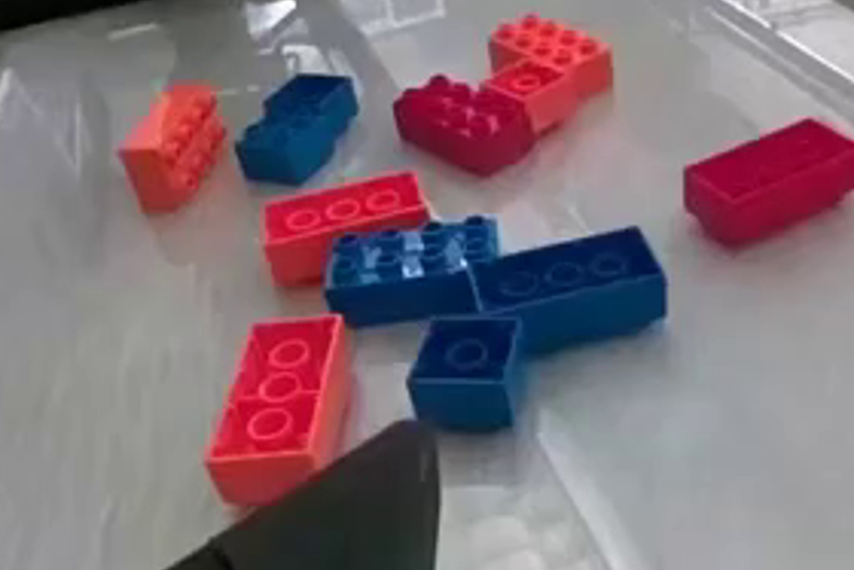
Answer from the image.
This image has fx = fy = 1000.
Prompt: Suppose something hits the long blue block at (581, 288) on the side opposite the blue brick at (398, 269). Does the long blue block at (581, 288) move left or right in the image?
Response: Left

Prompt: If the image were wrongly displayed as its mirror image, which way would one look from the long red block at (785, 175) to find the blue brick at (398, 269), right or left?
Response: Right

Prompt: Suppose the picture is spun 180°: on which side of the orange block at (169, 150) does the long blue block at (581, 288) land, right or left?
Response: Left

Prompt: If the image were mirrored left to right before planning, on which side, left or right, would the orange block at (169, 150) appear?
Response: Right

